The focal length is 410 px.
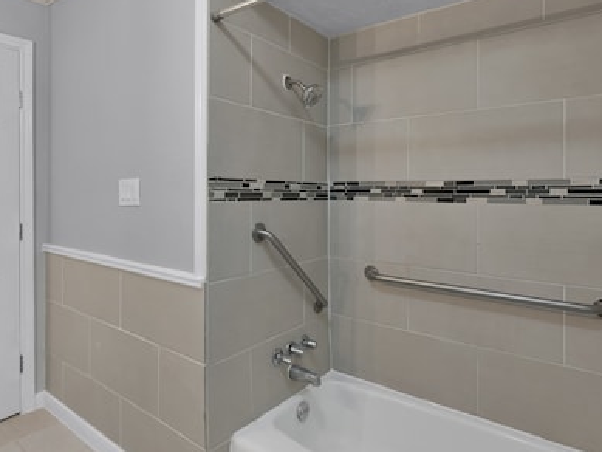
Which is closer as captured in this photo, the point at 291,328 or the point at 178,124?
the point at 178,124

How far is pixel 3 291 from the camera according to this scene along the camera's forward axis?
2.12 meters

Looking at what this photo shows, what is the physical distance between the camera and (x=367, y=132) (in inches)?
74.4

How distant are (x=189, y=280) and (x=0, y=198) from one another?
1319mm

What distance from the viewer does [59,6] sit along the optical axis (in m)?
2.06

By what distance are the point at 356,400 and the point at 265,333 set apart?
0.57 metres

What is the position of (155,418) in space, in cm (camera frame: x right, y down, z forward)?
(-58, 76, 169)

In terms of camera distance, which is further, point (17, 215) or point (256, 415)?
point (17, 215)

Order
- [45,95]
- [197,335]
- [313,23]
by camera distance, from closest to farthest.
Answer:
[197,335], [313,23], [45,95]

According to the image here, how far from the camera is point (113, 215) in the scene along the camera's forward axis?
6.04ft

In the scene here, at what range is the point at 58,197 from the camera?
85.5 inches

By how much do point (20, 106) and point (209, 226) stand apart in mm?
1464

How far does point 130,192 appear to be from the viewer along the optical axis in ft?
5.68

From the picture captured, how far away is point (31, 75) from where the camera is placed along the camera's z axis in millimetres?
2093

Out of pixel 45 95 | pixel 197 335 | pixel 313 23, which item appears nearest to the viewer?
pixel 197 335

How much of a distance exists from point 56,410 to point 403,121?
90.8 inches

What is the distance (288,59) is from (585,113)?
3.74ft

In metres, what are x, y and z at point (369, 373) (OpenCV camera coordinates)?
(0.31, 0.68, 1.98)

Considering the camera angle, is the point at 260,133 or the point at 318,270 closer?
the point at 260,133

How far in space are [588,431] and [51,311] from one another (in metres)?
2.48

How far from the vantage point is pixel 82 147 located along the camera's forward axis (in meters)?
1.98

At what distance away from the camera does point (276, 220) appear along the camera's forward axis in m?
1.72

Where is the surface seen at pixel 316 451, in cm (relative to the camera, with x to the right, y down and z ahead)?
(6, 94, 182)
